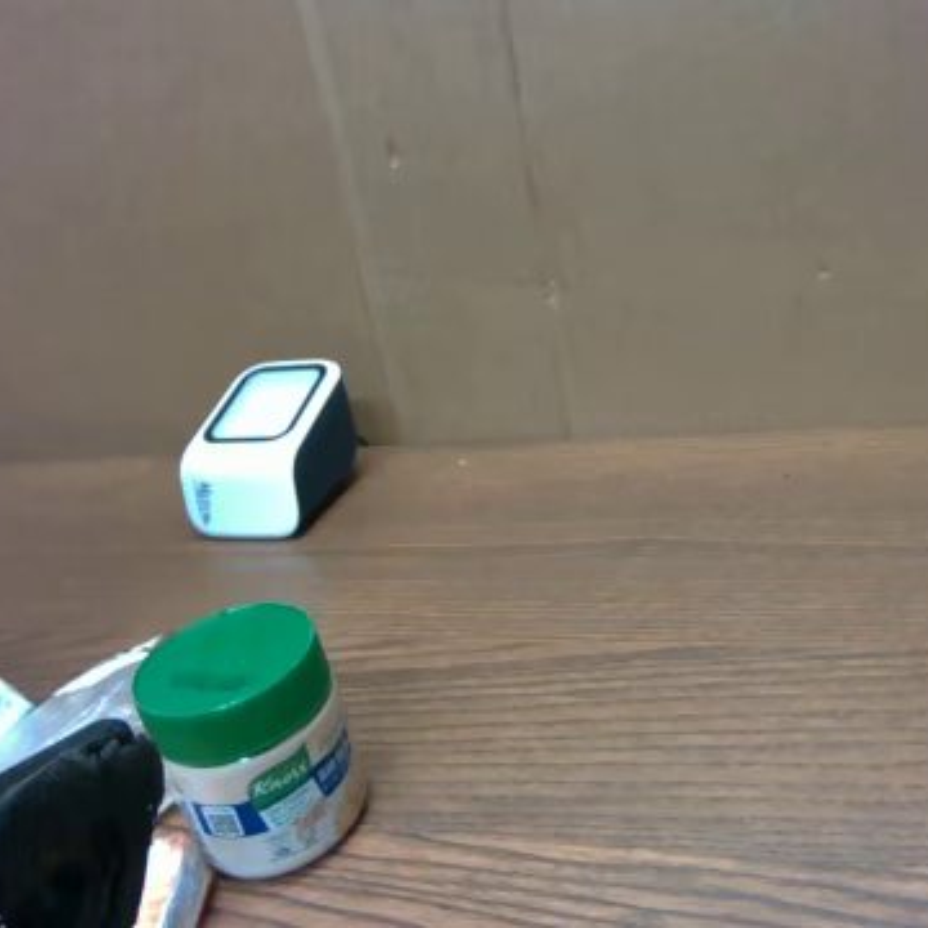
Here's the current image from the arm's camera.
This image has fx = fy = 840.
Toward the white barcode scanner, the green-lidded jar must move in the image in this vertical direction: up.
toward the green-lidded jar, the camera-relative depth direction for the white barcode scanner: closer
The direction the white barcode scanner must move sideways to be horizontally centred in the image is right.
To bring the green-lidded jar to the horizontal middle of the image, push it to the right.
